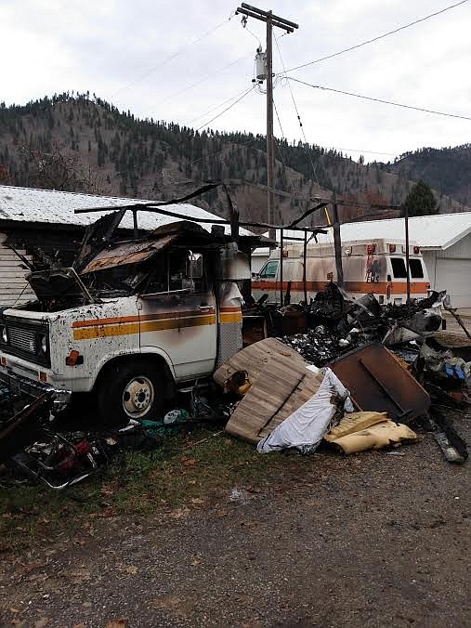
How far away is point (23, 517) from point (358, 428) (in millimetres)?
3475

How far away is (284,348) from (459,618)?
4.27 metres

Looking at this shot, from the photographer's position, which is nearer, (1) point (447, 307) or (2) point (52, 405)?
(2) point (52, 405)

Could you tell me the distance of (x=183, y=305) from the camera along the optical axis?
669 centimetres

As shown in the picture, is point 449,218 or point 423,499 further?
point 449,218

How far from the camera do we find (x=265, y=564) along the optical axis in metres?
3.49

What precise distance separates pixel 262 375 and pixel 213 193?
234 feet

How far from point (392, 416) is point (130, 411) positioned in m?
3.16

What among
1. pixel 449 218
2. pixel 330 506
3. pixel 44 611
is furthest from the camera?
pixel 449 218

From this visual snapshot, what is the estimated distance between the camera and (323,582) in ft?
10.7

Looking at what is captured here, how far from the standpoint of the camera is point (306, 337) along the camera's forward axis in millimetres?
7898

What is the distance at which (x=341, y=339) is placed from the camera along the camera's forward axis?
787 centimetres

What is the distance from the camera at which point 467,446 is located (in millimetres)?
5875

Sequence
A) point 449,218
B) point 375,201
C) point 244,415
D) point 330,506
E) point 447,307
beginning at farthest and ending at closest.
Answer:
1. point 375,201
2. point 449,218
3. point 447,307
4. point 244,415
5. point 330,506

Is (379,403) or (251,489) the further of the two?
(379,403)

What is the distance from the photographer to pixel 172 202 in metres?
7.64

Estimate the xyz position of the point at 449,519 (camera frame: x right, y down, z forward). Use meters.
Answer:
(1.69, 1.63, 4.13)

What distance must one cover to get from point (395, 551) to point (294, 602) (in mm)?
951

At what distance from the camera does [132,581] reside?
131 inches

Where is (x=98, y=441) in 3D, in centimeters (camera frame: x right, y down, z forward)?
(-139, 129, 527)

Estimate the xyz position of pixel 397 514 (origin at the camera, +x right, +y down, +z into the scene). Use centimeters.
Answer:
(131, 162, 422)

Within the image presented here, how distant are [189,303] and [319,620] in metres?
4.40

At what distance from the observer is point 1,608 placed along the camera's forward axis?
3062 millimetres
